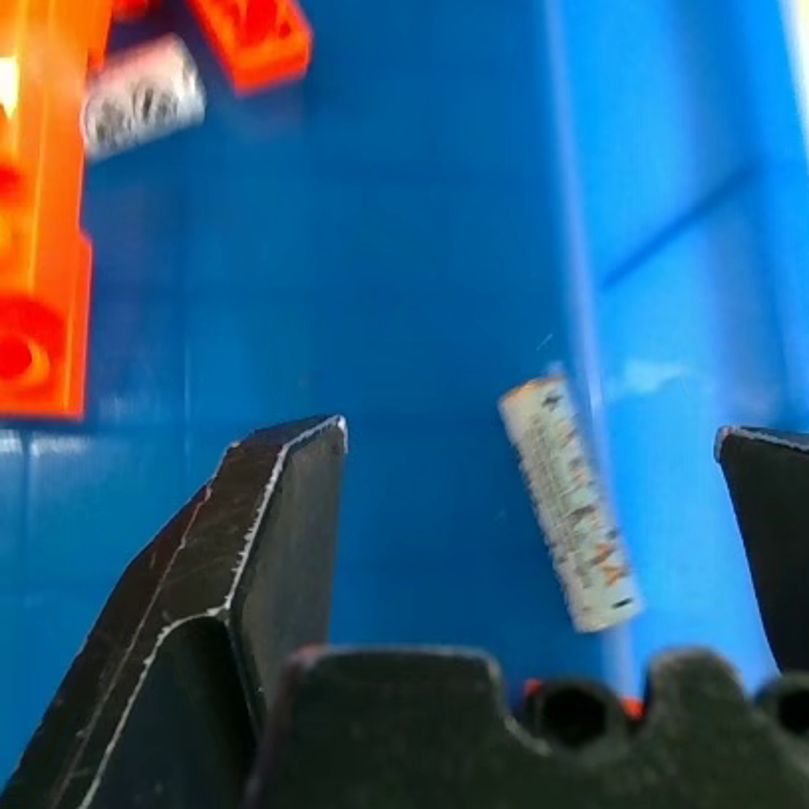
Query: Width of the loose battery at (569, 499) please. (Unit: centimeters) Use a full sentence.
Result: To grasp the loose battery at (569, 499), the gripper must open about 1.3 centimeters.
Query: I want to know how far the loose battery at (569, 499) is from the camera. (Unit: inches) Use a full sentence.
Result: Looking through the camera, the loose battery at (569, 499) is about 6.0 inches away.
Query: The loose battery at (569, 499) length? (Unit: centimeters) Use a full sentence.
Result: The physical length of the loose battery at (569, 499) comes to roughly 5.0 centimeters.
